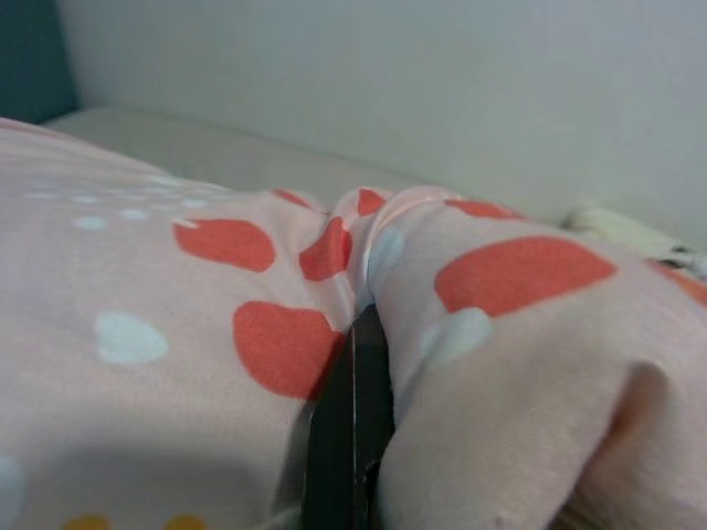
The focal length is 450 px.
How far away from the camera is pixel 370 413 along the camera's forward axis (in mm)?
70

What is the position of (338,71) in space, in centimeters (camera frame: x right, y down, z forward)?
(-3.0, -35.3, 83.9)

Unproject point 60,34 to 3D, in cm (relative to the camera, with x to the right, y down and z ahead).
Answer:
(-58.1, -44.4, 88.3)

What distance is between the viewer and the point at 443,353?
2.55 inches

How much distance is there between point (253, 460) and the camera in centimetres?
7.4

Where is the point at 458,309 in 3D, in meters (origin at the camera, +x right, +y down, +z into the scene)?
(0.016, 0.008, 0.068)

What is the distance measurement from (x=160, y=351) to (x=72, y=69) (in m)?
1.102

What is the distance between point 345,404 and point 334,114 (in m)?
0.865

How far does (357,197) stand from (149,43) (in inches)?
37.00

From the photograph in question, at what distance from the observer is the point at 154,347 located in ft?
0.257

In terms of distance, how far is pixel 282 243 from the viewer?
0.121 metres

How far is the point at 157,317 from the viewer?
0.082 metres

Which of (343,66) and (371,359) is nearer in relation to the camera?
(371,359)

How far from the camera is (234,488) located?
72 millimetres

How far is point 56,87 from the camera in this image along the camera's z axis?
3.023 feet

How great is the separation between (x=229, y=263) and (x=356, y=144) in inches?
32.72

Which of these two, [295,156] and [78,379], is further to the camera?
[295,156]

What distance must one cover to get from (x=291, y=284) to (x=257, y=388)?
0.102 ft

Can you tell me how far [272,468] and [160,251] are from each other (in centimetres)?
5.1

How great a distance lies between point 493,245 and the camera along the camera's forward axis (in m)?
0.076

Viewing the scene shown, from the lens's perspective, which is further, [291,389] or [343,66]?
[343,66]
